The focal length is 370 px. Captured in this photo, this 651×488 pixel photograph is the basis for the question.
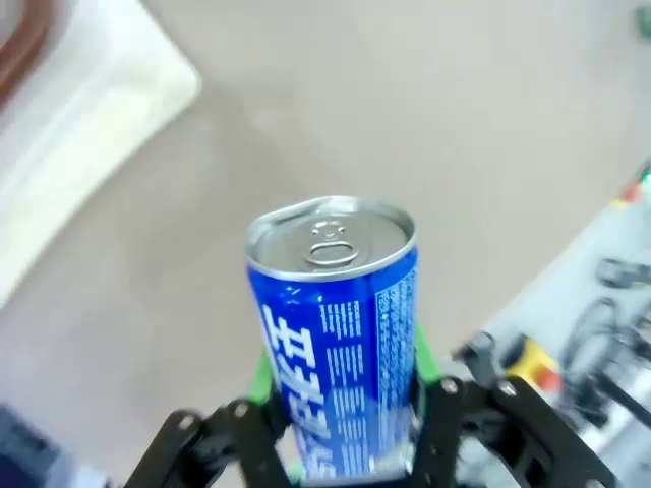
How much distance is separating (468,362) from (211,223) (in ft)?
1.45

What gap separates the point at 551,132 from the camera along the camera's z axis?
0.31 metres

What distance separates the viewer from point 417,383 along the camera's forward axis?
0.11 m

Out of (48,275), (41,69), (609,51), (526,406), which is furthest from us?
(609,51)

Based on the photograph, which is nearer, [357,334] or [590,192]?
[357,334]

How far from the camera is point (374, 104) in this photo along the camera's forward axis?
26.6 centimetres

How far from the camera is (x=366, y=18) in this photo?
24.0 centimetres

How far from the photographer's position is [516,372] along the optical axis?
0.54 meters

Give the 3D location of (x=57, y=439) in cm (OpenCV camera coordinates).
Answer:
(-31.3, 21.9, 30.5)

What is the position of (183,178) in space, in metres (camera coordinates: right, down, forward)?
(-0.105, -0.054, 0.256)

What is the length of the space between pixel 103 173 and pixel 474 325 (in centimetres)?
37.1

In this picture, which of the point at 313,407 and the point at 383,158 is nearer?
the point at 313,407

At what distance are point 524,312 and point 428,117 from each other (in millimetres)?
437

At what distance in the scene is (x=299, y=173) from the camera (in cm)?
27.3

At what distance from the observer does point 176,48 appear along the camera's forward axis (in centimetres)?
22.1

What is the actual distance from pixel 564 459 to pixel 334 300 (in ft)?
0.23

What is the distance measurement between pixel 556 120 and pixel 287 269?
0.35 meters

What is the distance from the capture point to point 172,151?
24.7cm

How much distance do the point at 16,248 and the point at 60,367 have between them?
0.411ft

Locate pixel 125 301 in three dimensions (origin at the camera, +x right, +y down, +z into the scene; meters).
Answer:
(-0.168, 0.042, 0.277)

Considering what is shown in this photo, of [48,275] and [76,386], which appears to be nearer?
[48,275]

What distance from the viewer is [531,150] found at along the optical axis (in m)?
0.31

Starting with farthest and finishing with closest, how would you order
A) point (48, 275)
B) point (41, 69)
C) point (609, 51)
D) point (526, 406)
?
point (609, 51), point (48, 275), point (41, 69), point (526, 406)
